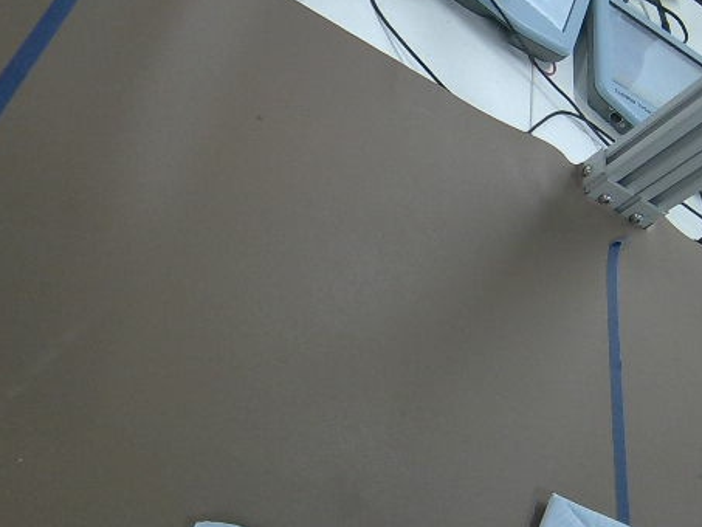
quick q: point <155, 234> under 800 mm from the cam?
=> Yes.
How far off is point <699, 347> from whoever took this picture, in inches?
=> Maybe 20.9 in.
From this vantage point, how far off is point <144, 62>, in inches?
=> 15.5 in or so.
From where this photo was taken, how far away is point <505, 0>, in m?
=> Roughly 0.790 m.
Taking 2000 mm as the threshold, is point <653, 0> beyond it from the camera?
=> No.
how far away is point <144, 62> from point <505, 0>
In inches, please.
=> Best guess: 20.3 in.
